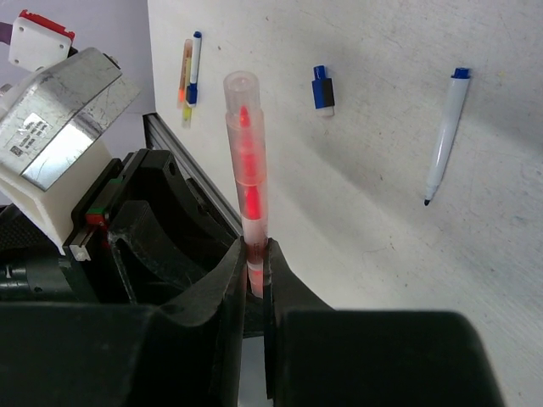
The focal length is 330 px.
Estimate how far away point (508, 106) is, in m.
0.175
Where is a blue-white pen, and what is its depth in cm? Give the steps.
Location: (459, 84)
Opposite edges: (429, 202), (462, 67)
Size in pixels = √((462 - 429)² + (202 - 67)²) = 139 px
Physical size ≈ 8.6 cm
Depth = focal length · physical size / size in pixels = 330 · 8.6 / 139 = 20.4 cm
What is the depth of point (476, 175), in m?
0.199
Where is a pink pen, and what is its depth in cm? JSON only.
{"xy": [242, 91], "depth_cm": 9.0}
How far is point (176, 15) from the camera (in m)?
0.474
